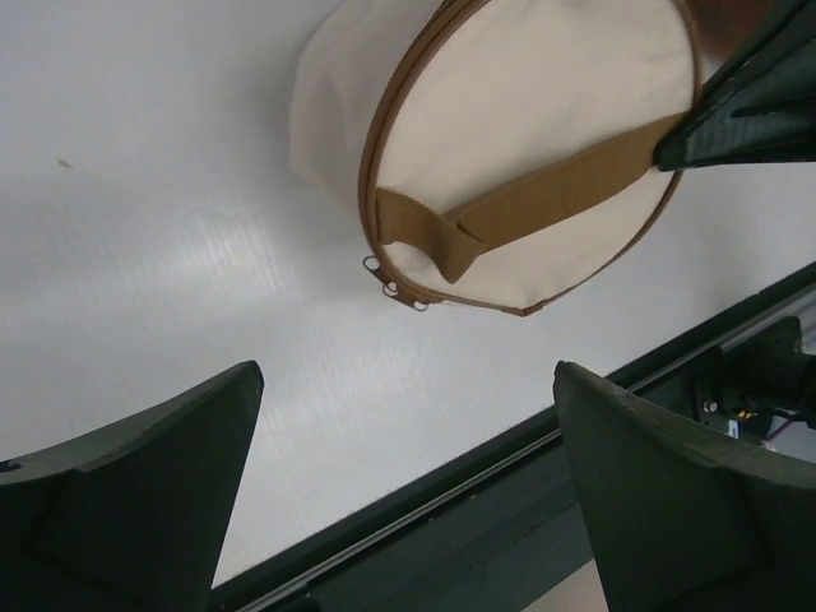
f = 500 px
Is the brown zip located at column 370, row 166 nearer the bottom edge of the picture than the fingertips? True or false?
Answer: false
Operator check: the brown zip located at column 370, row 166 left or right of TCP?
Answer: left
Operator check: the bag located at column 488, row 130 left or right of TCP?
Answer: right
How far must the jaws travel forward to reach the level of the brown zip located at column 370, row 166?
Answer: approx. 85 millimetres
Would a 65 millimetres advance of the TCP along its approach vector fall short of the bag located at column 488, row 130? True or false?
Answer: true
